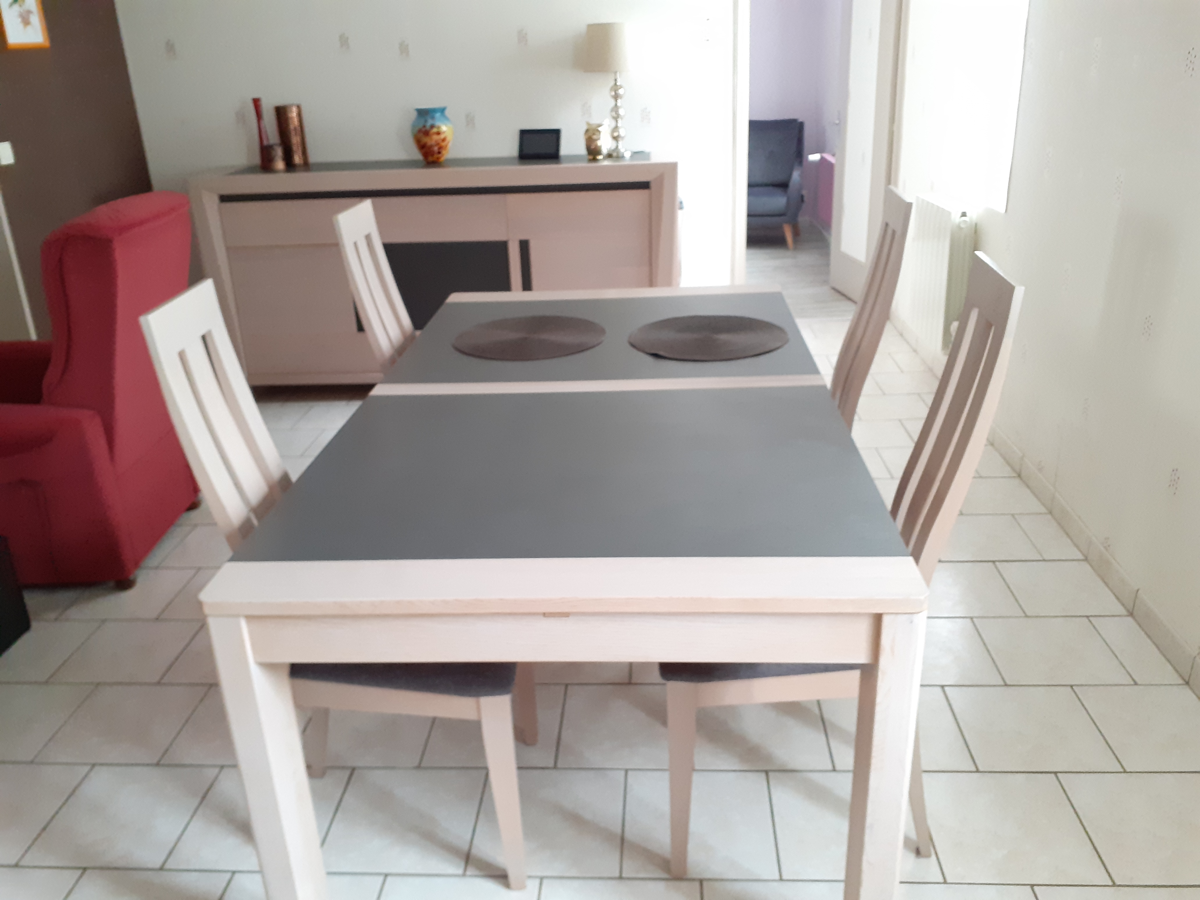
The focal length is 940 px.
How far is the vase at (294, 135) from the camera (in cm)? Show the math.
Edge pixels: (287, 104), (296, 166)
Physical span ≈ 28.1 cm
Span in pixels = √((296 − 287)² + (166 − 104)²) = 63 px
Distance = focal length × physical span ÷ span in pixels = 940 × 28.1 ÷ 63 = 419.3 cm
